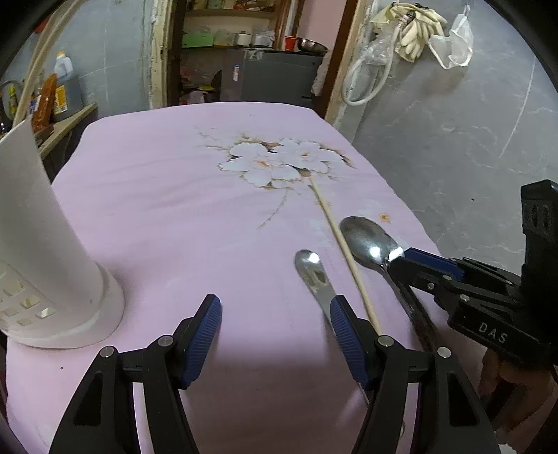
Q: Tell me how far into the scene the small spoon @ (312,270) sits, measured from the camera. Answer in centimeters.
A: 15.5 centimeters
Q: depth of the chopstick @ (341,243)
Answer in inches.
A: 6.9 inches
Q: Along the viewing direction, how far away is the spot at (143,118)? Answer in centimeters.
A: 27.5 centimeters
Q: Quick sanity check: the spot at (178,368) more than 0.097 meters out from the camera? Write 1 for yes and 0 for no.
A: 0
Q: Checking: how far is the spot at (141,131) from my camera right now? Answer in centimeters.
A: 25.3 centimeters
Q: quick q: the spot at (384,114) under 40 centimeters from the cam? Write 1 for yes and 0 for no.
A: 0
